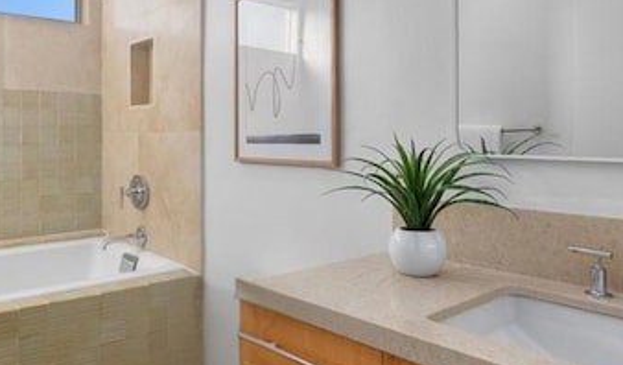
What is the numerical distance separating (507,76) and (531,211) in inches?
13.6

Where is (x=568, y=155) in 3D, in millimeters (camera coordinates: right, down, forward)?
(602, -68, 1352)

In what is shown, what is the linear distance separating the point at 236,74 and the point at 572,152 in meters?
1.34

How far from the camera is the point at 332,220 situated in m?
1.91

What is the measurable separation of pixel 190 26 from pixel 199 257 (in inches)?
41.7

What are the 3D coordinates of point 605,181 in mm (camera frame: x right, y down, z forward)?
(657, -7, 1303)

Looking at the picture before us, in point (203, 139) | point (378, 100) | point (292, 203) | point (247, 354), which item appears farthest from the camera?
point (203, 139)

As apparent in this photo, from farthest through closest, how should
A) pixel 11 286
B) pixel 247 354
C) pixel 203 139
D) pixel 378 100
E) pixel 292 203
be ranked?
pixel 11 286
pixel 203 139
pixel 292 203
pixel 378 100
pixel 247 354

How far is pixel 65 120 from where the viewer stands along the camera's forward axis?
315 centimetres

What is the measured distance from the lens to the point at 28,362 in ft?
6.54

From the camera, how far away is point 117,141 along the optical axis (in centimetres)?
314

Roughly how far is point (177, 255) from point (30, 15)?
1.65 metres

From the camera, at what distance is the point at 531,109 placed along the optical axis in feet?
4.64

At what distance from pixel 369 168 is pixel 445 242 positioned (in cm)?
41

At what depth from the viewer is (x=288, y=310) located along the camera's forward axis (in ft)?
4.11

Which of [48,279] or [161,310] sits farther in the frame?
[48,279]

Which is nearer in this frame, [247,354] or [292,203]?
[247,354]

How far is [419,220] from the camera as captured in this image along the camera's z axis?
1424 millimetres

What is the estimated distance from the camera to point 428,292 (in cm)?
130

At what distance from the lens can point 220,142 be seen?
93.8 inches

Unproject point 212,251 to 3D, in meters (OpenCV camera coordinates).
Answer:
(-0.44, 0.30, 2.46)

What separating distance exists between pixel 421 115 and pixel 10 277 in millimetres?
2423

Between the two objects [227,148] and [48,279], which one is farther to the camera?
[48,279]
